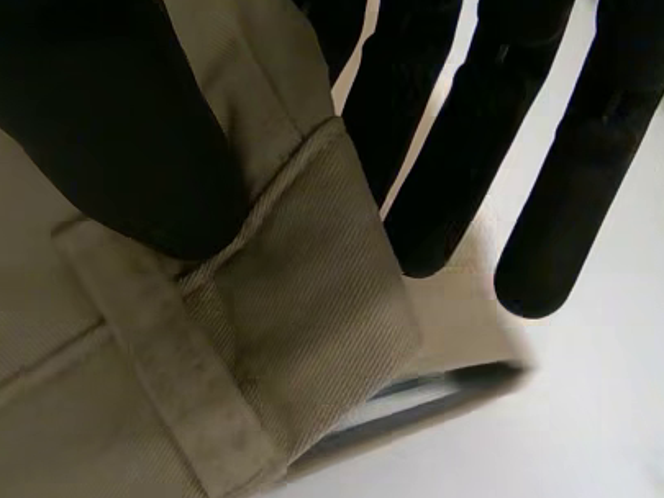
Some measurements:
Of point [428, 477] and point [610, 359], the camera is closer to point [428, 477].
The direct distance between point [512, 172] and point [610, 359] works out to 13 centimetres.
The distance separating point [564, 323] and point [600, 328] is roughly 4 centimetres.
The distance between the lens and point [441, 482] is 25 centimetres.
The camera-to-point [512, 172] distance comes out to 40 centimetres.
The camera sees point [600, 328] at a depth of 37 centimetres.
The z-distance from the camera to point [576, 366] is 34 centimetres.
